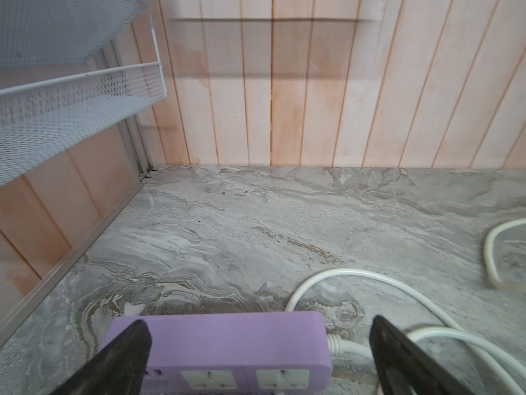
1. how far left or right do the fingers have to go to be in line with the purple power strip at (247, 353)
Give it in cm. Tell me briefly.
Should be 0.9 centimeters to the left.
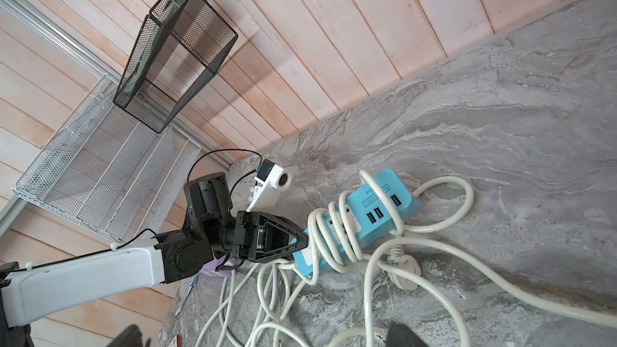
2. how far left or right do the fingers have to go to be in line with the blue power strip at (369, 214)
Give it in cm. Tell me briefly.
Should be 11.5 centimeters to the right.
